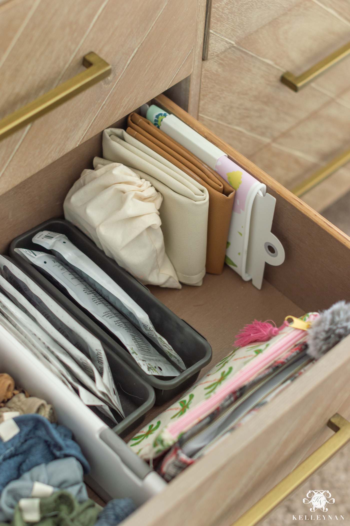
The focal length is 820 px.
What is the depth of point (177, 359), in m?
0.829
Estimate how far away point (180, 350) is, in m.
0.845
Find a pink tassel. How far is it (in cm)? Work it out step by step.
Location: (258, 332)
Endpoints: (235, 340), (288, 323)
Size in the image = √((288 − 235)² + (340 − 323)²) = 56 px
Actual size ≈ 5.2 cm
Depth = focal length × actual size / size in the image = 820 × 5.2 / 56 = 76.1 cm
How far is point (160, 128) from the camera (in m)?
0.870
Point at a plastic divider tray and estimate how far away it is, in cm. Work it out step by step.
Location: (140, 295)
Endpoints: (30, 230), (197, 375)
Size in the image = √((197 − 30)² + (375 − 230)²) = 221 px
Actual size ≈ 22.5 cm
Depth = focal length × actual size / size in the image = 820 × 22.5 / 221 = 83.5 cm
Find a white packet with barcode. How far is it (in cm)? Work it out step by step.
Location: (102, 313)
Endpoints: (17, 248), (177, 374)
Size in the image = √((177 − 17)² + (374 − 248)²) = 204 px
Actual size ≈ 20.5 cm
Depth = focal length × actual size / size in the image = 820 × 20.5 / 204 = 82.4 cm
